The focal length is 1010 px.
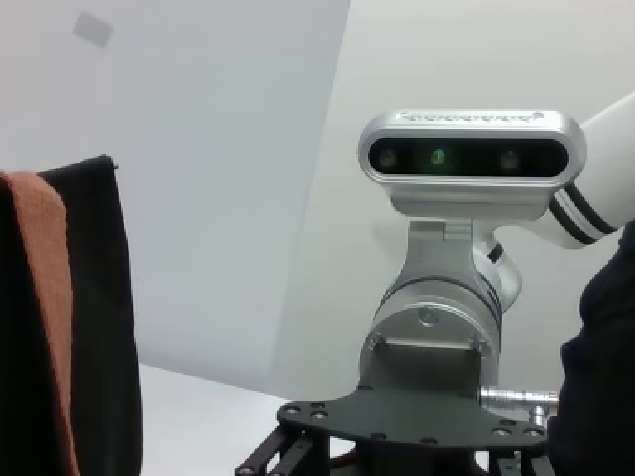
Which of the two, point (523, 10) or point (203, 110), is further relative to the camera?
point (523, 10)

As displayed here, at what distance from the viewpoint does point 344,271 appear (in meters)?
1.702

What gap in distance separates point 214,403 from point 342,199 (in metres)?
0.964

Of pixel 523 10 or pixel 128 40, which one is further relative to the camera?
pixel 523 10

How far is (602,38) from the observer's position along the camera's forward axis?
66.24 inches

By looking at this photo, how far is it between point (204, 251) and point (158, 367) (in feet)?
0.349

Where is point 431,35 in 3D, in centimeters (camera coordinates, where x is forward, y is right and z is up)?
(166.4, 18.4, 32.8)

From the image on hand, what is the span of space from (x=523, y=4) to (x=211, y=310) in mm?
1036

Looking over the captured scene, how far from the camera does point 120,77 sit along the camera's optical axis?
0.797 metres

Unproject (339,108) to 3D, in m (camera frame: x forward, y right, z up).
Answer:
(1.673, 0.035, 0.213)

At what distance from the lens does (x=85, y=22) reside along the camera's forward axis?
0.790 m

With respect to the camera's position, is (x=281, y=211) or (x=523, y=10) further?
(x=523, y=10)

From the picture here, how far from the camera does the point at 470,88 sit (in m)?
1.680

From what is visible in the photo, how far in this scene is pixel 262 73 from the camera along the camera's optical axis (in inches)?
31.39

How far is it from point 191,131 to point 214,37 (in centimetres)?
7.6

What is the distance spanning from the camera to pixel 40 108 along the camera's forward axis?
2.619ft

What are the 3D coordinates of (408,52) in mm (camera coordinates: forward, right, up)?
(1666, 147, 302)

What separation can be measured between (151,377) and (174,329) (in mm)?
56

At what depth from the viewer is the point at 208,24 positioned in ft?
2.598

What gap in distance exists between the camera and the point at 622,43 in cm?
168.5
